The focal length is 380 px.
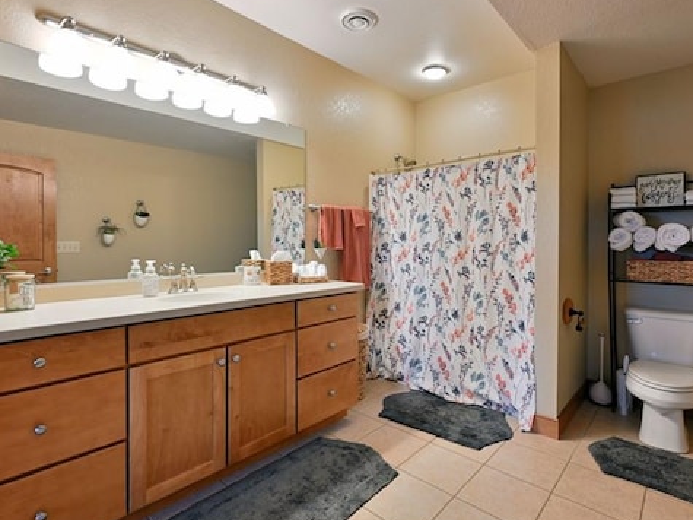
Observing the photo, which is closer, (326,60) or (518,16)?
(518,16)

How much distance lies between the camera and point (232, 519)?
5.29ft

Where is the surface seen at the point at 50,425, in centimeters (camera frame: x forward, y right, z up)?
(129, -94, -52)

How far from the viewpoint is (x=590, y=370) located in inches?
108

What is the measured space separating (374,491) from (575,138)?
7.69 feet

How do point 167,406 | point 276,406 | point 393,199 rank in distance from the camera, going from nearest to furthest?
point 167,406 < point 276,406 < point 393,199

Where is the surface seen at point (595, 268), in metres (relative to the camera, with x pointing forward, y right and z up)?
(2.68, 1.80, -0.05)

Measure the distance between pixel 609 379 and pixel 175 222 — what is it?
3022 mm

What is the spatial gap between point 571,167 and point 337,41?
1.69 m

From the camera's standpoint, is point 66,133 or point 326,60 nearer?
point 66,133

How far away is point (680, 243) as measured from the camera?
7.19 feet

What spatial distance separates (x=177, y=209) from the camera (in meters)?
2.11

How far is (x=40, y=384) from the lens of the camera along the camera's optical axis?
1.27 m

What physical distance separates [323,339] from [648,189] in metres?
2.24

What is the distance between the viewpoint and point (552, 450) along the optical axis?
2057 mm

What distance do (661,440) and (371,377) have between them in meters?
1.86

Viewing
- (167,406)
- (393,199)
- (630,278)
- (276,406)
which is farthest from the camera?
(393,199)

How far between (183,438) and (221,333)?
0.43m

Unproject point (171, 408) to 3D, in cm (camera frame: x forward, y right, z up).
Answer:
(157, -69, -58)

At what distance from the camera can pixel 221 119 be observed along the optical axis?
7.35 ft

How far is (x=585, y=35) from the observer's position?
196 centimetres

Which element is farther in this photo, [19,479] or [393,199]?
[393,199]

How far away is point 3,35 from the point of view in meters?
1.57
